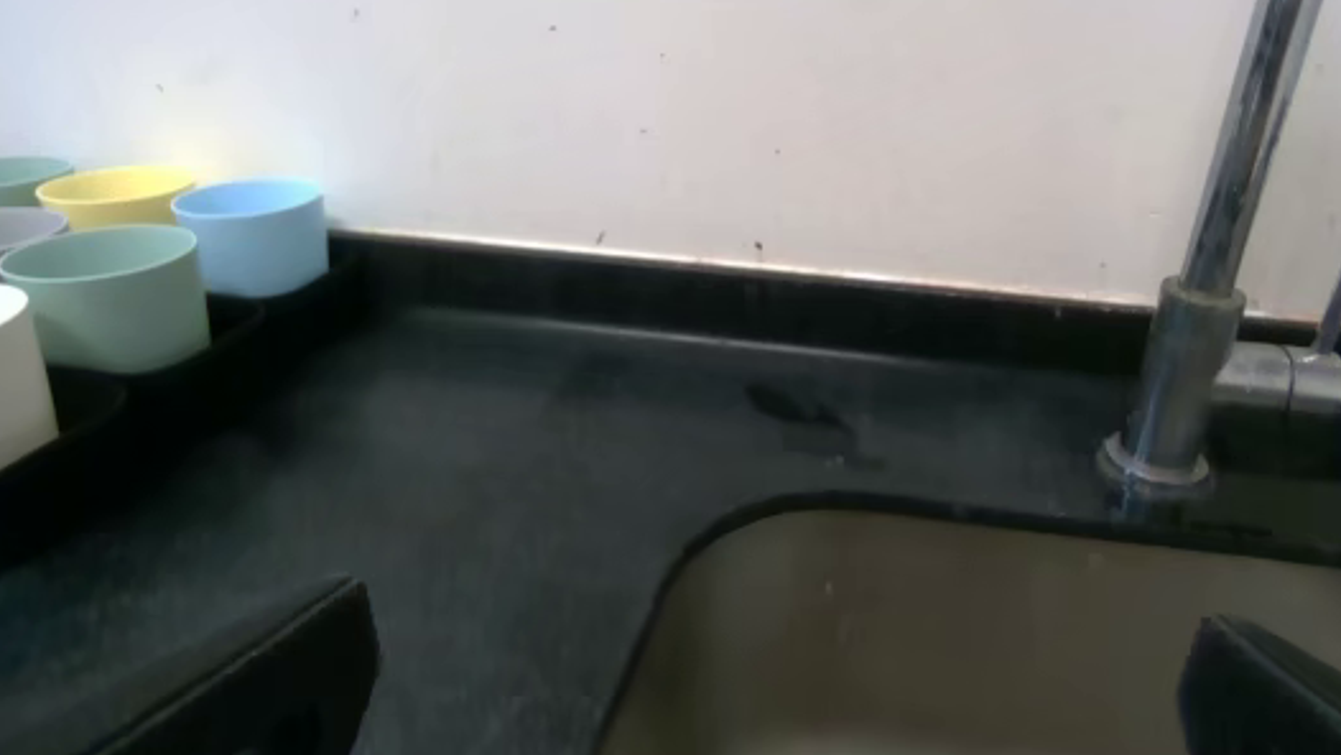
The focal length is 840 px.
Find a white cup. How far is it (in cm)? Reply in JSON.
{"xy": [8, 394], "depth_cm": 32.1}
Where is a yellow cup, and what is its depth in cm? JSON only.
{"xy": [110, 197], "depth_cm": 48.9}
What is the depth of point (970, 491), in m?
0.404
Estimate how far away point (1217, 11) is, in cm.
43.4
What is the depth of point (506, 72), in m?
0.495
